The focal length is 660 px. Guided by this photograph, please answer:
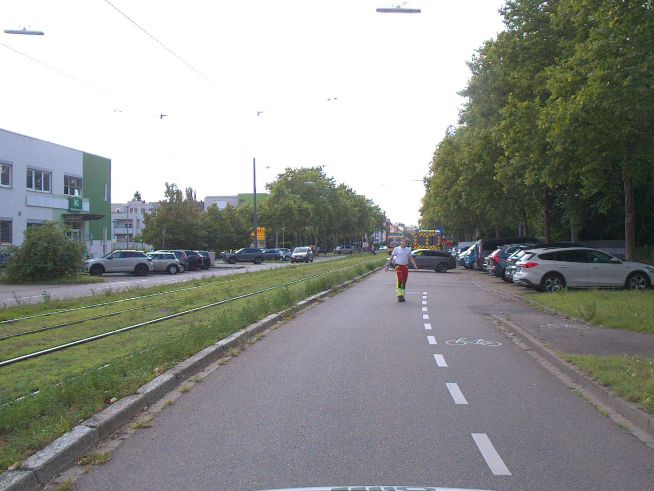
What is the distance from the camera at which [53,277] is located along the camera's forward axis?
32.7 metres

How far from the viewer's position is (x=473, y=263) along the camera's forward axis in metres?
46.3

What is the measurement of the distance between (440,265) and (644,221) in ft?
54.5

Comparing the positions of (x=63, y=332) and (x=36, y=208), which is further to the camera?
(x=36, y=208)

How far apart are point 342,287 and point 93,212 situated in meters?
42.6

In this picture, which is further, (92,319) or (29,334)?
(92,319)

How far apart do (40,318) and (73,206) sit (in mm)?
43364

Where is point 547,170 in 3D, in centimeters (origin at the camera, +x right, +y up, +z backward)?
(742, 242, -2202)

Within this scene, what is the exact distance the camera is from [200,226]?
7036cm

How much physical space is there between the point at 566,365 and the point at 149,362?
16.4 ft

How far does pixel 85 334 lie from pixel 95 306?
18.3 ft

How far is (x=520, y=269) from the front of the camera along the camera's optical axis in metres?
22.1

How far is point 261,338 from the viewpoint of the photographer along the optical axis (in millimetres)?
10621

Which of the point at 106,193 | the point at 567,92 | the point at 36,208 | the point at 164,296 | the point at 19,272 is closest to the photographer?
the point at 164,296

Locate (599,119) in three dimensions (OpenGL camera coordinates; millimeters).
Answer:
(8722, 3851, -20875)

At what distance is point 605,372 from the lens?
7.00m

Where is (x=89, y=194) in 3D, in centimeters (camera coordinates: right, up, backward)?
(-2067, 427, -5806)

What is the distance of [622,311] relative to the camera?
41.4 ft

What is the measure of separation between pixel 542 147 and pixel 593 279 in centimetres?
460

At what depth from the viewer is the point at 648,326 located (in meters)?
11.3

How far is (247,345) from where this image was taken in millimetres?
9709

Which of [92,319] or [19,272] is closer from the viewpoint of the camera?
[92,319]

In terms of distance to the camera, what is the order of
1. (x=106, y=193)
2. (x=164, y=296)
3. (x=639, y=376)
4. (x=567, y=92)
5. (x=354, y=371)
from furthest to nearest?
(x=106, y=193)
(x=567, y=92)
(x=164, y=296)
(x=354, y=371)
(x=639, y=376)
